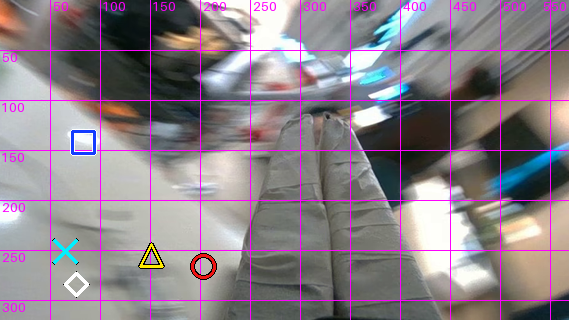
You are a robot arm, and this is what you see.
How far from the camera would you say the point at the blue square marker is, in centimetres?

~72.3 centimeters.

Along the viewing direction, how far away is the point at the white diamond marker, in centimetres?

~55.7 centimeters.

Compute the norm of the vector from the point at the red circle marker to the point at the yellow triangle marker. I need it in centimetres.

~10.0 centimeters.

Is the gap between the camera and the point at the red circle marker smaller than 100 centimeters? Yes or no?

Yes.

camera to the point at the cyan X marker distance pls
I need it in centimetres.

~57.7 centimeters.

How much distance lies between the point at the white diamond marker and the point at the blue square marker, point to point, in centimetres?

~28.1 centimeters.

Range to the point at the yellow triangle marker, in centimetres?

~66.2 centimeters.

